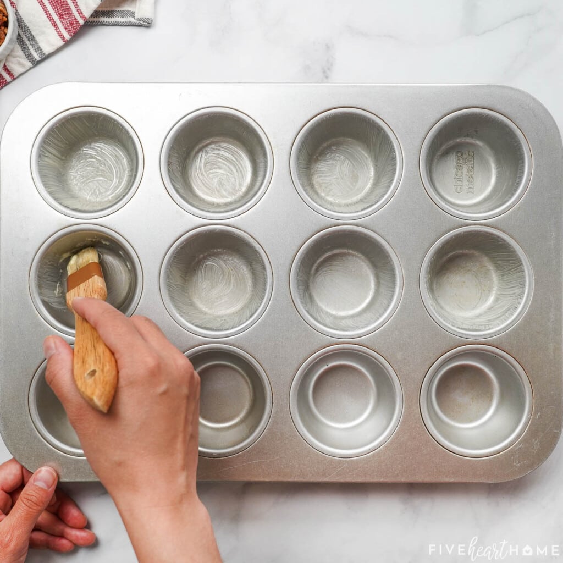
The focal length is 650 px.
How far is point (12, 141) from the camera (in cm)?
43.4
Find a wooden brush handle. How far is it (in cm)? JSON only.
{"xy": [93, 366], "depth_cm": 35.5}
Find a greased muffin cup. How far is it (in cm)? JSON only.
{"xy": [87, 163], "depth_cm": 46.4}
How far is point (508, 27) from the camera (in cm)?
47.9
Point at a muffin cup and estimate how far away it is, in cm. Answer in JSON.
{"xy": [56, 272], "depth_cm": 45.0}
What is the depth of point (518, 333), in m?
0.447
